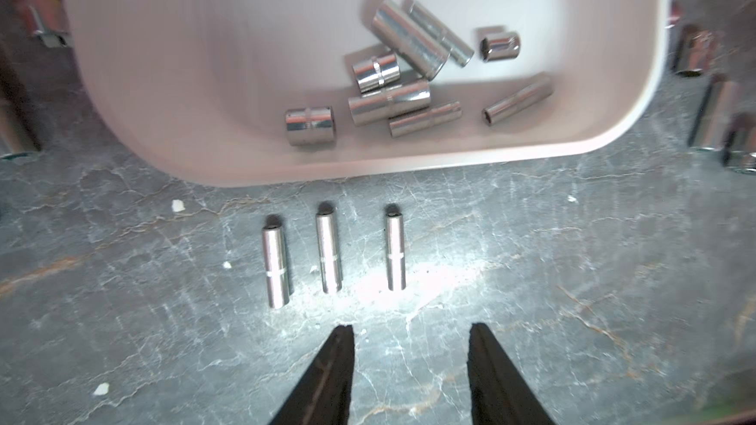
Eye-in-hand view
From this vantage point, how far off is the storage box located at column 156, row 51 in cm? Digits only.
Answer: 13
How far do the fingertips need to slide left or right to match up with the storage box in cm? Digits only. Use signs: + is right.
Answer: -11
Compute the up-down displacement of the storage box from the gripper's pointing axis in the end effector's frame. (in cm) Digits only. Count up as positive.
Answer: +8
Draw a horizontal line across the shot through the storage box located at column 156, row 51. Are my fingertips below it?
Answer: yes
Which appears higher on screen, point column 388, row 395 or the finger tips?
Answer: the finger tips
